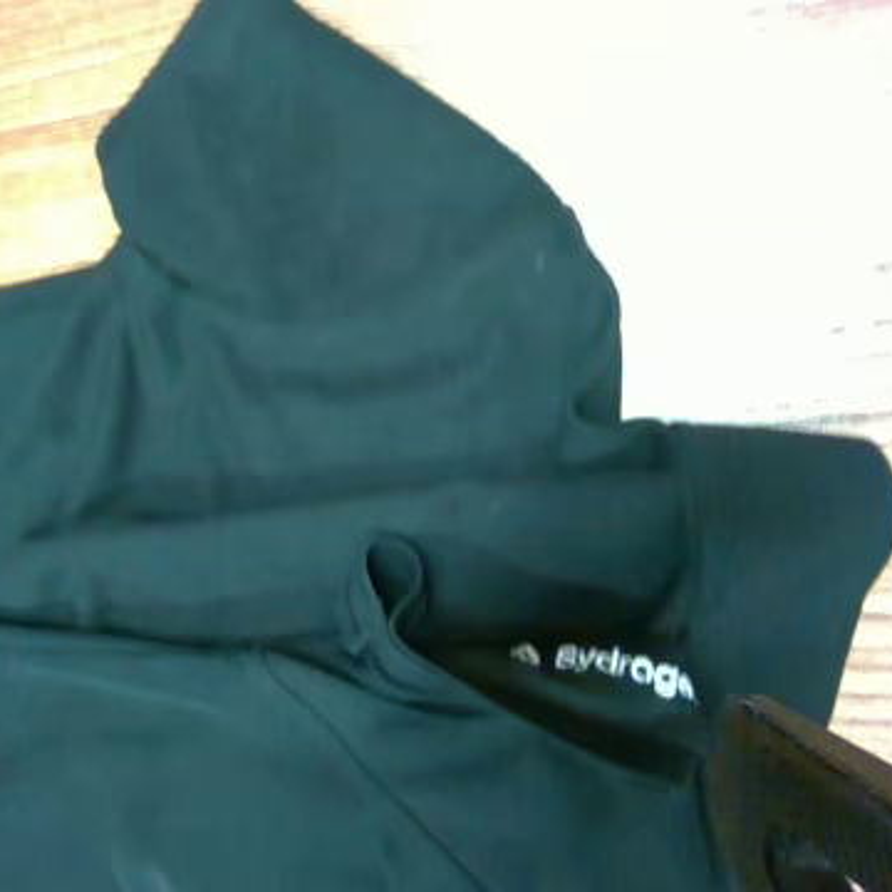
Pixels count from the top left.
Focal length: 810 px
To push the white-lettered label at (610,670) away from the gripper, which side of it should your hand go on, right or left, as seen from the camera?
Answer: left
To slide the white-lettered label at (610,670) toward the centre of the photo, which side of it should I push, left or right?
Answer: right
